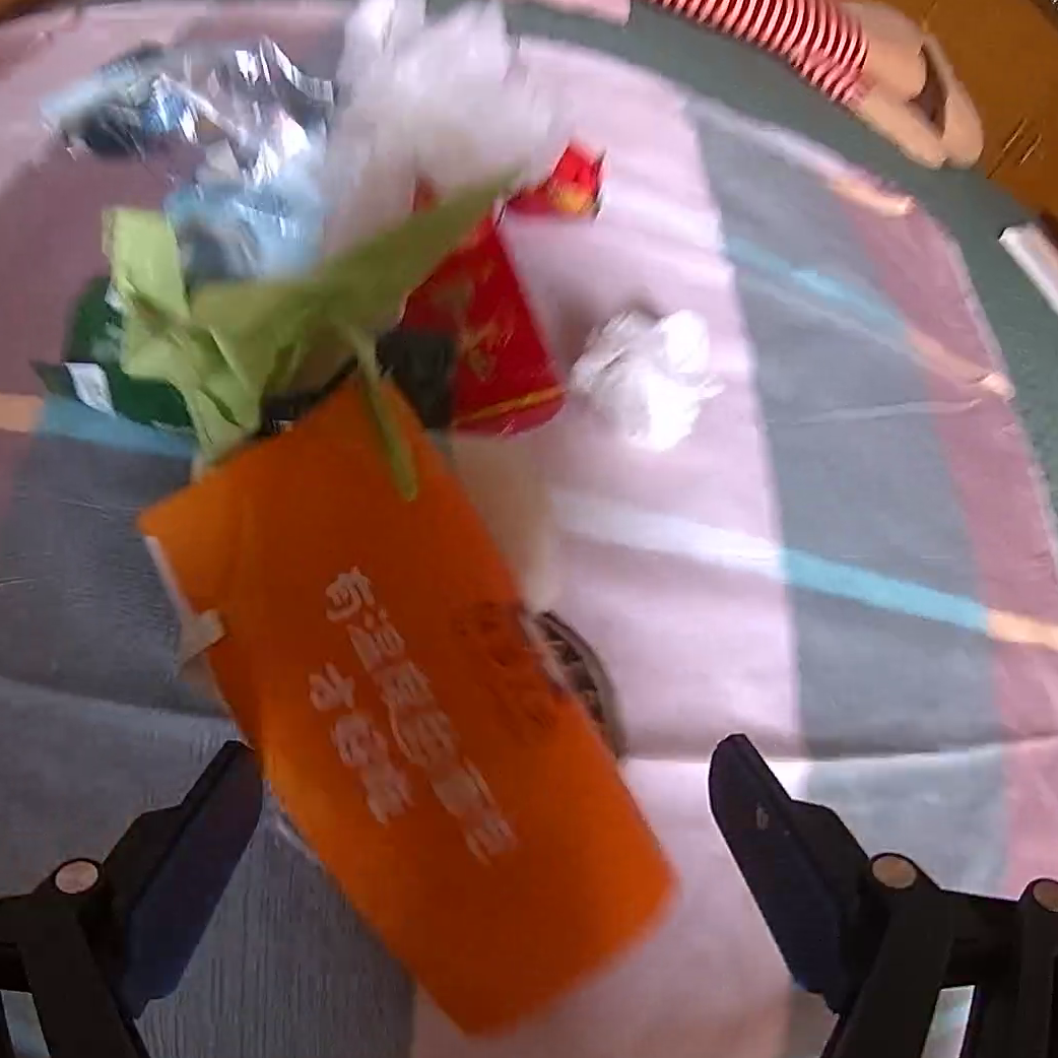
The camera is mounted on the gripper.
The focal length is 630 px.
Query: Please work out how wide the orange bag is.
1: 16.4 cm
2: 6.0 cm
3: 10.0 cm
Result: 2
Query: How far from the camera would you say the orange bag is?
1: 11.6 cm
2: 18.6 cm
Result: 1
